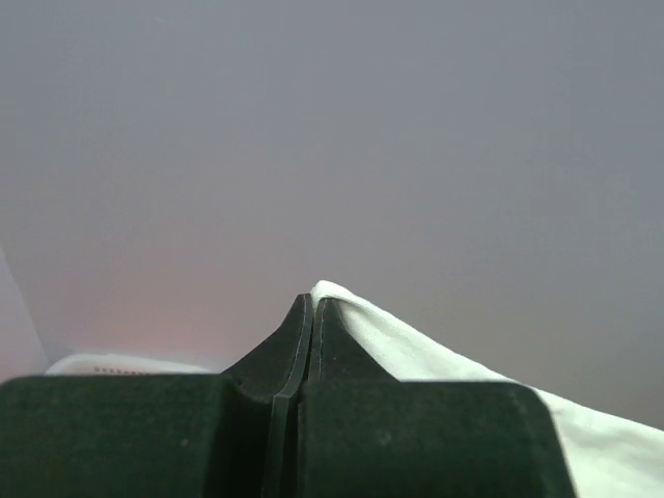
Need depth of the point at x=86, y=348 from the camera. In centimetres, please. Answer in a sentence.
Along the camera's viewing axis, the point at x=86, y=348 is 57.8 centimetres out.
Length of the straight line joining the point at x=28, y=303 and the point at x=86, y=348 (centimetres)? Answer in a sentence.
Measured in 3D, the distance from the point at x=28, y=303 to the point at x=86, y=348 is 10.1 centimetres.
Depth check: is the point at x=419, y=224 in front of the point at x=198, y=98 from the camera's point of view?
No
